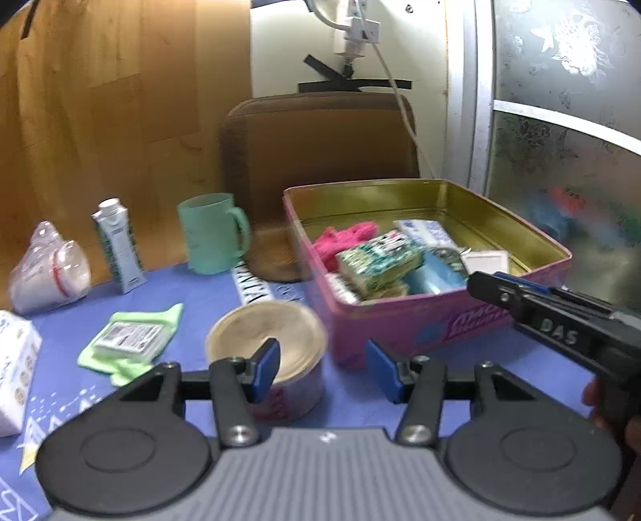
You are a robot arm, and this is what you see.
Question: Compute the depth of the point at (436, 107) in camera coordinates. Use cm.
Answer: About 53.3 cm.

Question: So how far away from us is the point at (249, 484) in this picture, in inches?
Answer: The depth is 1.6 in.

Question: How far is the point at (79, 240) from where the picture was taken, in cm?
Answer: It's roughly 37.8 cm from the lens.

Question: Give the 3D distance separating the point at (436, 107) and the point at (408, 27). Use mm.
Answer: My estimate is 187 mm.

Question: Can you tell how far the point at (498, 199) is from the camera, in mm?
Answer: 557 mm.

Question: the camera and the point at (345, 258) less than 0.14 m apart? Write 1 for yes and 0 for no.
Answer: 0

